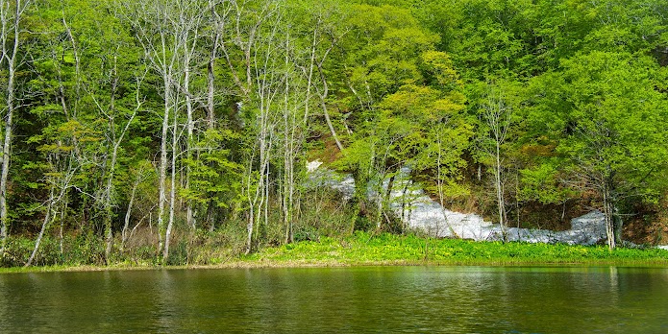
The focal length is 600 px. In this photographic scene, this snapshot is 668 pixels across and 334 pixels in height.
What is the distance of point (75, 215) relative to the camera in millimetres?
38954

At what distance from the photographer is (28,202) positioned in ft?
138

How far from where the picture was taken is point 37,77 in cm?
4173

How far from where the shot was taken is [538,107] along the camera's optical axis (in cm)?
4308

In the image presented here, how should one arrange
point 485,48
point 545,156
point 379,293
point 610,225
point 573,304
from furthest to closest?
1. point 485,48
2. point 545,156
3. point 610,225
4. point 379,293
5. point 573,304

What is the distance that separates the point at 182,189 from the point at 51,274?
8.81m

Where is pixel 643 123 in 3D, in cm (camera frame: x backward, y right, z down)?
(-3619, 1845, -261)

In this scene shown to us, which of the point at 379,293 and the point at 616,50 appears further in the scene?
the point at 616,50

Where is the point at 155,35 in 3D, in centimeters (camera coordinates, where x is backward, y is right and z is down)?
(-4255, -1275, -942)

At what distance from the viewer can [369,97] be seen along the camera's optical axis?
45993 mm

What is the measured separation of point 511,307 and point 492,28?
40.0 m

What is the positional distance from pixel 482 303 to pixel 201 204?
2627cm

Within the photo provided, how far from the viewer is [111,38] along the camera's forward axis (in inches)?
1501

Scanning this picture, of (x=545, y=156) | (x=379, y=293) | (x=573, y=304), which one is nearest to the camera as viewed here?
(x=573, y=304)

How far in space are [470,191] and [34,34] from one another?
31116mm

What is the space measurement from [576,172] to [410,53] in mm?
15185

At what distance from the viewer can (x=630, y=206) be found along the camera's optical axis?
40.3 m

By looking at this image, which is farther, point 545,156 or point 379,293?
point 545,156

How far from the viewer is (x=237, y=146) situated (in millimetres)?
44332

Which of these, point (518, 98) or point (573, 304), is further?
point (518, 98)

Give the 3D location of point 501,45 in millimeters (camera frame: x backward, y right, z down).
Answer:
(-53416, 14783, -10756)

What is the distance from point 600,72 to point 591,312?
28.1 m

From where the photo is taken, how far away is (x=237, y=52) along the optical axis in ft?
151
